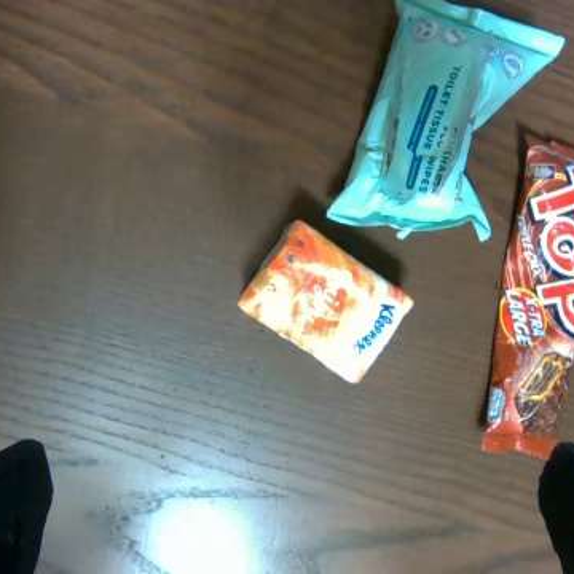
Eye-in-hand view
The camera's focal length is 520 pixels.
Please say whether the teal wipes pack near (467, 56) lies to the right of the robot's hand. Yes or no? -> Yes.
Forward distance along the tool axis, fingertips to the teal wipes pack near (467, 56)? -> Around 20 cm to go.
